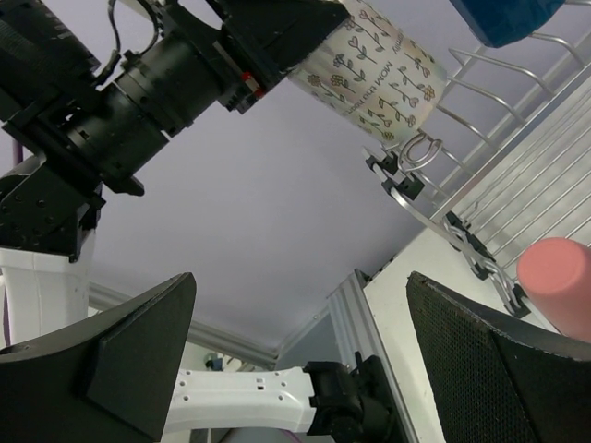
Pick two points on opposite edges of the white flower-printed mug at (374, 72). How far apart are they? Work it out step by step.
Actual size ~ 10.1 cm
Opposite edges: (326, 40), (430, 111)
Size in pixels = sqrt((430 - 326)**2 + (111 - 40)**2) = 126 px
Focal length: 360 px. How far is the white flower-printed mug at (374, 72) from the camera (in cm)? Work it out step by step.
Distance from the camera = focal length * actual size / size in pixels = 360 * 10.1 / 126 = 28.9 cm
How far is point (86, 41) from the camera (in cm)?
48.2
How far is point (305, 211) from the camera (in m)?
0.66
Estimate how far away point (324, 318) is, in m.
0.77
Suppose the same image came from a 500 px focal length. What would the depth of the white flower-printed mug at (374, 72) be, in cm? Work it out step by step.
Distance from the camera = focal length * actual size / size in pixels = 500 * 10.1 / 126 = 40.1 cm
